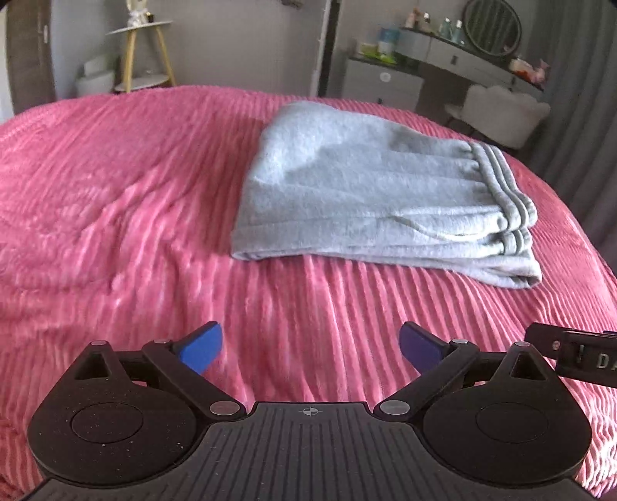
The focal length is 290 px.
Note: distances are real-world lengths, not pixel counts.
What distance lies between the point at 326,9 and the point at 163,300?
5.638 feet

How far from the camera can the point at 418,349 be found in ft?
0.380

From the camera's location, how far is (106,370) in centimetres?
7.1

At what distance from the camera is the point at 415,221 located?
0.246 meters

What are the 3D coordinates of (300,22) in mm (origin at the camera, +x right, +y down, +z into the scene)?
(-72, -1511, 1410)

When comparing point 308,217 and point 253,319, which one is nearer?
point 253,319

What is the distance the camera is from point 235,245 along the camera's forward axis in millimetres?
239

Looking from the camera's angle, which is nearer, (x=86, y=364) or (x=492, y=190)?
(x=86, y=364)

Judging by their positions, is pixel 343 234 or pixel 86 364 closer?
pixel 86 364

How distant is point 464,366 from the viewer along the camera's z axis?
7.7 centimetres

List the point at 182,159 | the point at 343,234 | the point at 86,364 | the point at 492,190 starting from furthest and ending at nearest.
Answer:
the point at 182,159, the point at 492,190, the point at 343,234, the point at 86,364

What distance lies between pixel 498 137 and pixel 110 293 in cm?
169.6

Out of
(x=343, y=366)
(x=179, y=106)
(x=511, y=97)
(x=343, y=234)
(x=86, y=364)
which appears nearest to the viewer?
(x=86, y=364)

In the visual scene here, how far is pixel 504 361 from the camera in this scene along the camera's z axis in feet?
0.235

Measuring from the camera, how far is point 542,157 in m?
1.199

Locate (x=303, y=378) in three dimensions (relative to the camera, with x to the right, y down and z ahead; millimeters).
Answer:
(-6, 85, 185)

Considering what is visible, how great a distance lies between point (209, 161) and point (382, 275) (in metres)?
0.266

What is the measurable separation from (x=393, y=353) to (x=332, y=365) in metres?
0.050

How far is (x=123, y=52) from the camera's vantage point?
1.413 metres

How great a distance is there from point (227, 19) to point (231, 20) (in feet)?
0.112

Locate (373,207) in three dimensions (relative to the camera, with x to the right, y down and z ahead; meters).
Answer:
(0.056, -0.043, 0.252)

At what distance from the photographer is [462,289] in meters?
0.245

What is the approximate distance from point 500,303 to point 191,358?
29.3 centimetres
